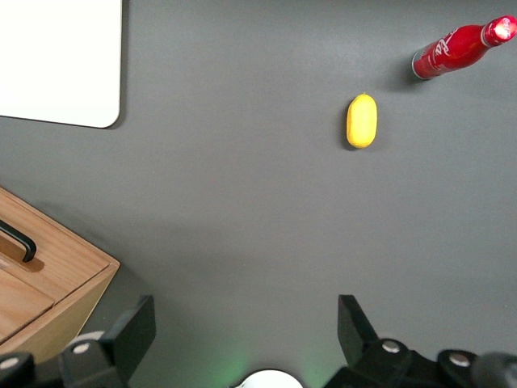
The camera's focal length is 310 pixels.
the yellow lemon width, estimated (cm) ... 5
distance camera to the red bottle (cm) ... 39
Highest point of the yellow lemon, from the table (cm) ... 4
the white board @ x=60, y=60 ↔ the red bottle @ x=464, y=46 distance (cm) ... 62
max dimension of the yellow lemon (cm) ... 9
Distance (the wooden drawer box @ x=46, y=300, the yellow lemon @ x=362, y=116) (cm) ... 54
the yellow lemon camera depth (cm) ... 50
